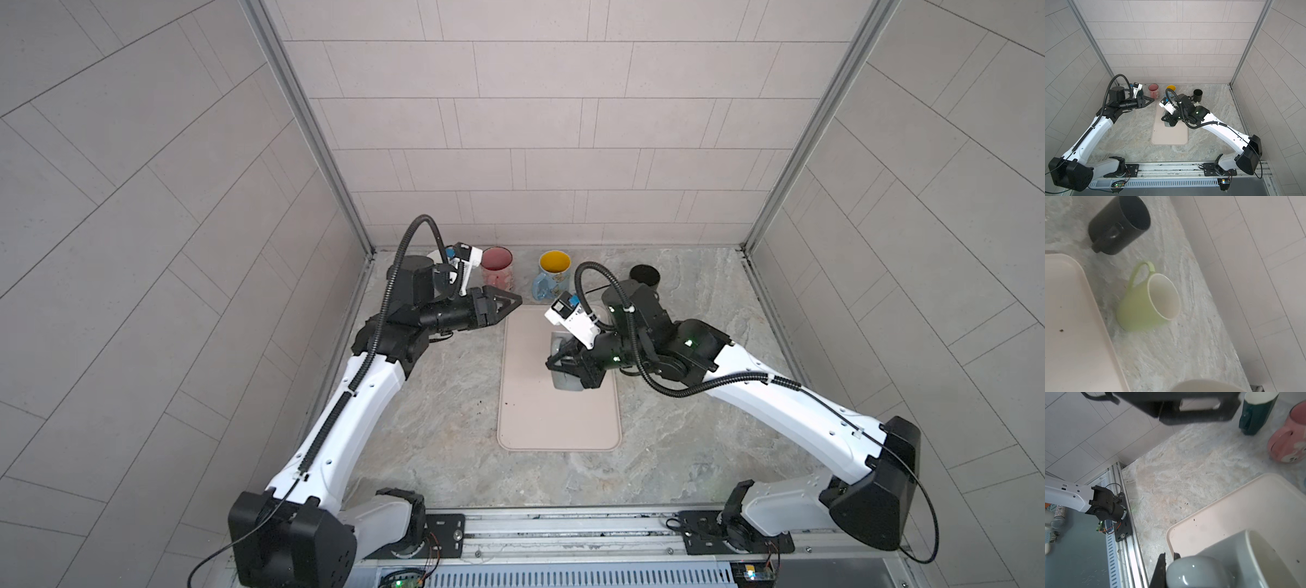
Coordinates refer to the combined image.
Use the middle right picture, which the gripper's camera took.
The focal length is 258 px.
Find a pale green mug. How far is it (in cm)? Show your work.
Position in the image: (1144, 305)
Endpoints: (1126, 291), (1178, 313)
Size in the image = sqrt((1178 - 1126)^2 + (313 - 291)^2) = 56 px
Real size: about 10.2 cm
Depth = focal length * real size / size in the image = 258 * 10.2 / 56 = 47.0 cm
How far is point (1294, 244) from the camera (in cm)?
74.2
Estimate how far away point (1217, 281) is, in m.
0.875
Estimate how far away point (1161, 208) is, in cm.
76.9
